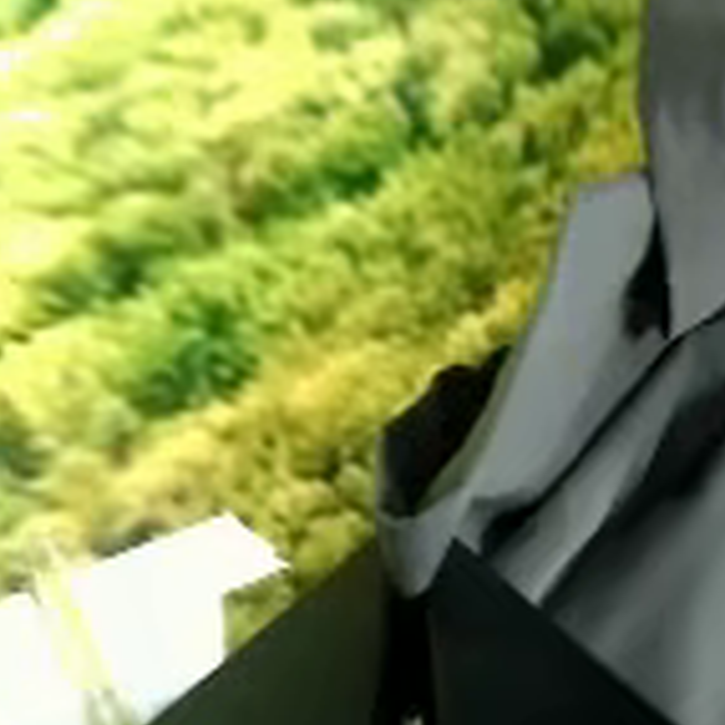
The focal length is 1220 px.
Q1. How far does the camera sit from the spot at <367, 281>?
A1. about 8.4 inches

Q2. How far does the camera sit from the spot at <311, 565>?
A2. about 8.9 inches

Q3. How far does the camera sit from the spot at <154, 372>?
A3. about 7.9 inches

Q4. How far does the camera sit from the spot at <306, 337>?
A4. about 8.3 inches

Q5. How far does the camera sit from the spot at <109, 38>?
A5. about 7.0 inches

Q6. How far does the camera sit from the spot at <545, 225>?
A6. about 8.9 inches

